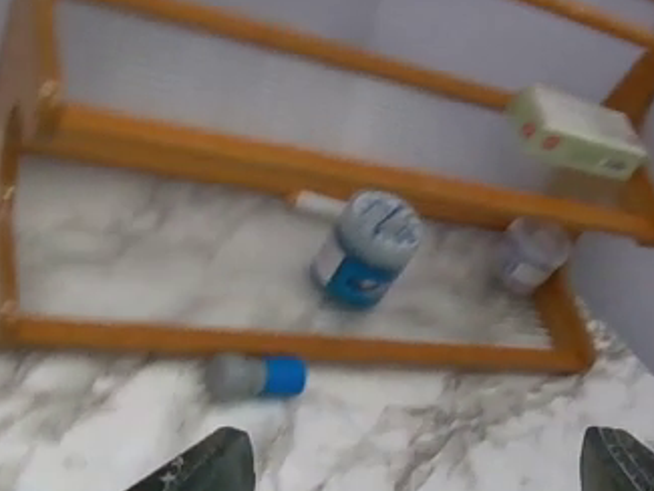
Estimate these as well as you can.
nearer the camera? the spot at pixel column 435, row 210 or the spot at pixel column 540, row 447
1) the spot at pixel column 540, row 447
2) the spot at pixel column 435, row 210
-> 1
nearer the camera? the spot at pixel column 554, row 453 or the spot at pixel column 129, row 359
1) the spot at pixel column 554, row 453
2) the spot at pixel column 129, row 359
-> 2
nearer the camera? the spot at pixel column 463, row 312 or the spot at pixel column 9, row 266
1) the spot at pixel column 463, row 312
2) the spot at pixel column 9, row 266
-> 2
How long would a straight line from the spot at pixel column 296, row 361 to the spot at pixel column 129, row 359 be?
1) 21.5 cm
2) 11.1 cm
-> 2
